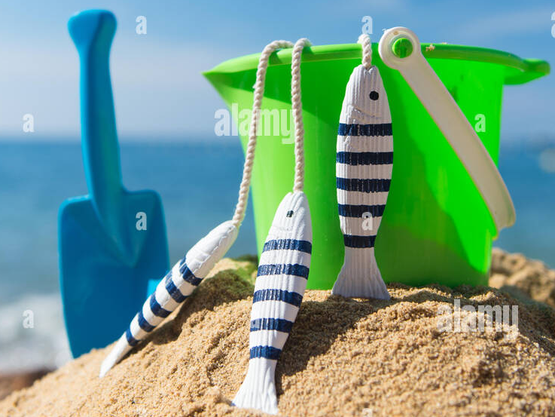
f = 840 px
What is the distance between the blue plastic shovel at pixel (106, 215) and the striped fish ornament at pixel (200, 249), measured point to point?
A) 0.12 m
B) 0.22 m
=> A
What is the distance between the white rope cord at pixel (254, 124) and the green bucket at pixel (421, 156), measured point to point?
A) 0.09 m
B) 0.17 m
C) 0.02 m
D) 0.04 m
=> A
How much distance separates the camera from the shovel handle at pixel (99, 115)?
A) 0.29 m
B) 0.51 m
C) 0.90 m
=> B
Is the blue plastic shovel more than 0.13 m wide, edge to edge?
A) Yes
B) No
=> B
Compared to 0.073 m, is the green bucket wider?
A) No
B) Yes
=> B
wondering how long the white rope cord at pixel (254, 124) is
A) 0.15 m
B) 0.09 m
C) 0.05 m
=> B
What length does the striped fish ornament at pixel (200, 249) have?
A) 1.73 m
B) 0.19 m
C) 0.40 m
D) 0.83 m
=> B
